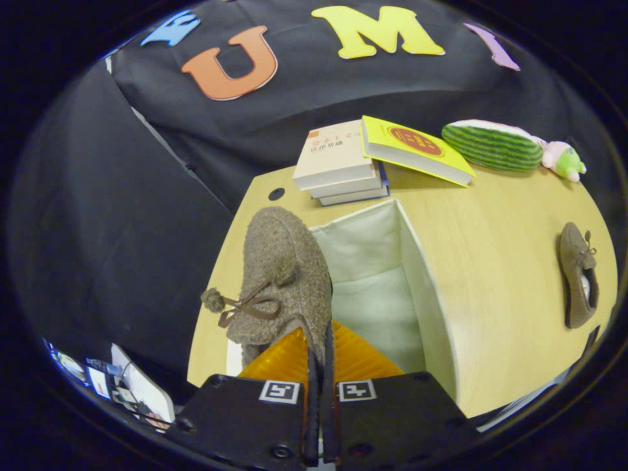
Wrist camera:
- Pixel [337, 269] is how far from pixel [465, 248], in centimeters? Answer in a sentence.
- Going straight from pixel [465, 248] to pixel [337, 269] covers 24.3 cm.
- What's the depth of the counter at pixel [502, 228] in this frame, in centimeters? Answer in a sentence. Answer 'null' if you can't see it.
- The camera is separated from the counter at pixel [502, 228] by 30.7 cm.
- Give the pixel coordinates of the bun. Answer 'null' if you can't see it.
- null
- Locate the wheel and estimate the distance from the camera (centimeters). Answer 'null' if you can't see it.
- null
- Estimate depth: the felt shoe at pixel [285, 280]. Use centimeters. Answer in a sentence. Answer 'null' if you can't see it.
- The felt shoe at pixel [285, 280] is at a depth of 13.4 cm.
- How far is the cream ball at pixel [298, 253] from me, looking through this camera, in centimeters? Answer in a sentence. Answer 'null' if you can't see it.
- null
